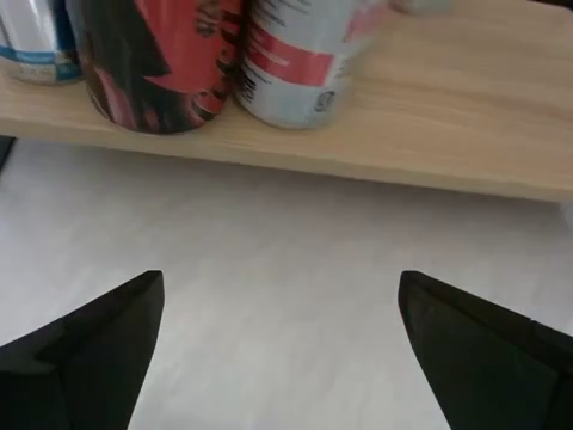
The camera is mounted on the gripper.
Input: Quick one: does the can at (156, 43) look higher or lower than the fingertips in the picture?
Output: higher
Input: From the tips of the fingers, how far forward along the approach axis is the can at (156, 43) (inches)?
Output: roughly 1.8 in
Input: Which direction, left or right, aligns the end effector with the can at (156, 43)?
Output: left
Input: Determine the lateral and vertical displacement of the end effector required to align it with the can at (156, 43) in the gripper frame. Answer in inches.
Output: 1.5 in to the left; 2.6 in up
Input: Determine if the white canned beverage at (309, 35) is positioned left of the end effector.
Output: no
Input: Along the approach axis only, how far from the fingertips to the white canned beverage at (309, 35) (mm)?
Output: roughly 64 mm
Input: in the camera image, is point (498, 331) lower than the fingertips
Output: yes
